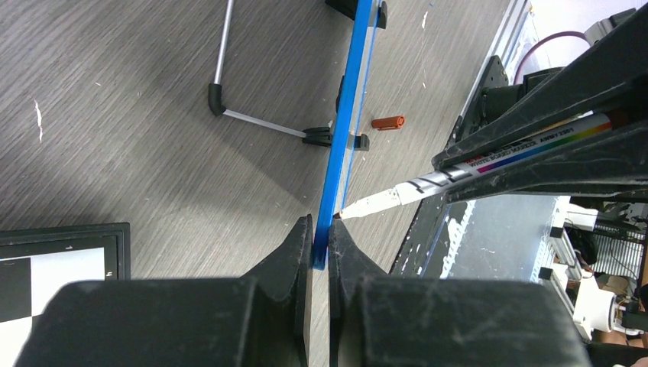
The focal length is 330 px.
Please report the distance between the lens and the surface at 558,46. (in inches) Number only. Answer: 28.7
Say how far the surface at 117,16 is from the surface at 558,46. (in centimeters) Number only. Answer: 85.8
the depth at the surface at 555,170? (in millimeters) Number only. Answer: 117
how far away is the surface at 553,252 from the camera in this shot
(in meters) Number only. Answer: 0.843
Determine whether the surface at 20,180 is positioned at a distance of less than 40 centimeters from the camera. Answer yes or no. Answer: yes
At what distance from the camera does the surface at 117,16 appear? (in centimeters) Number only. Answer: 22.9
